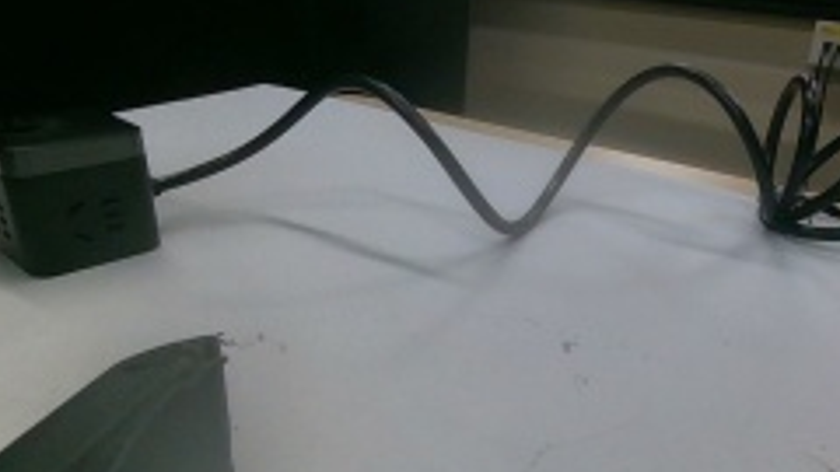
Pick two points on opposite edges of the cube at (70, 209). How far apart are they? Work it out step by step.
Real span: about 6.7 cm
Edges: (47, 117), (85, 266)
Span in pixels = sqrt((85 - 47)^2 + (266 - 117)^2) = 154 px
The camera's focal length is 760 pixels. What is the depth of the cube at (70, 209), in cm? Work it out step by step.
Depth = focal length * real span / span in pixels = 760 * 6.7 / 154 = 33.1 cm
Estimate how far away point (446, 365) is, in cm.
28.0
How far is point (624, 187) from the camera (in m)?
0.46
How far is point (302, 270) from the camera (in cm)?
34.5
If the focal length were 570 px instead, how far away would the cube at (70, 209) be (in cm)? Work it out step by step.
Depth = focal length * real span / span in pixels = 570 * 6.7 / 154 = 24.8 cm
